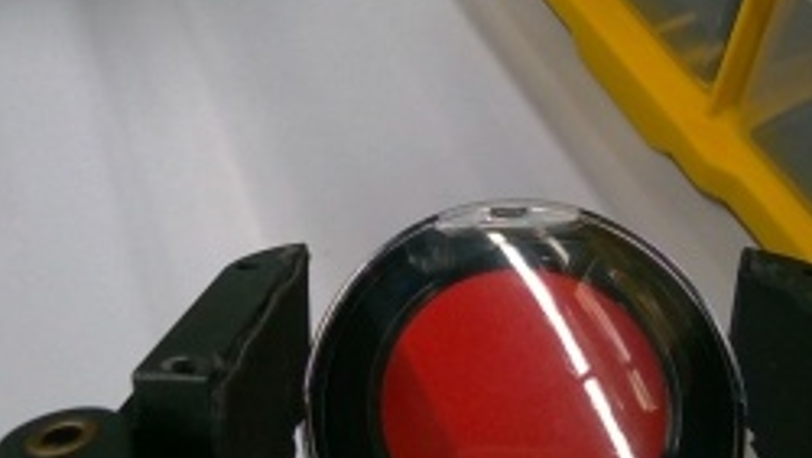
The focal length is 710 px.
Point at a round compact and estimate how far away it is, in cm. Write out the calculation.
Location: (524, 391)
Endpoints: (310, 414), (742, 414)
Span in pixels = 742 - 310 = 432 px
Real span ≈ 5.1 cm
Distance = focal length × real span / span in pixels = 710 × 5.1 / 432 = 8.4 cm
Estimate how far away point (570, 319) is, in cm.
8.7
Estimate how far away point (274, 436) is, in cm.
7.9
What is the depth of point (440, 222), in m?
0.091
